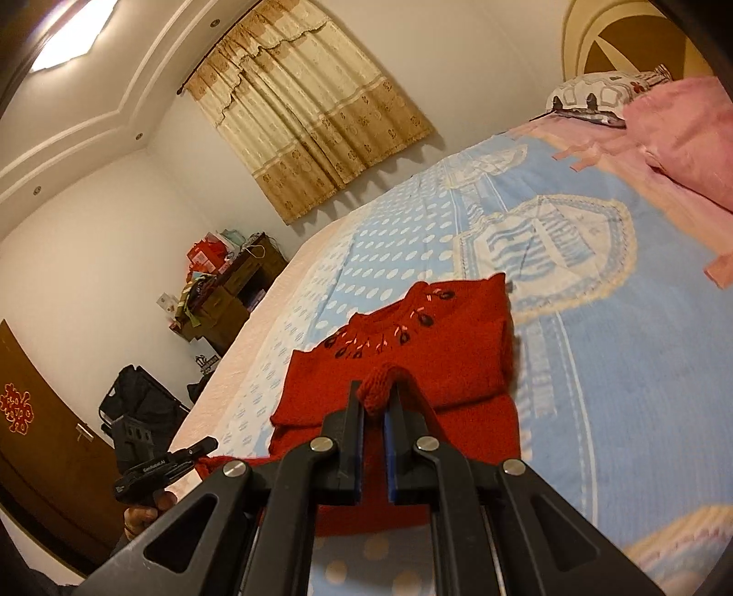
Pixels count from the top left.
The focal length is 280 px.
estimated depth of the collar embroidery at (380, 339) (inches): 18
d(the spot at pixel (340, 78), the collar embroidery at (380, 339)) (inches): 83
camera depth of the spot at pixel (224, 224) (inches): 104
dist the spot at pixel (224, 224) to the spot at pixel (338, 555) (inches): 123
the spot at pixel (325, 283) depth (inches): 33
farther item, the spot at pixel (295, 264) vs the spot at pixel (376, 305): spot at pixel (295, 264)
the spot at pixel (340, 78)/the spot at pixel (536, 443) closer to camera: spot at pixel (536, 443)
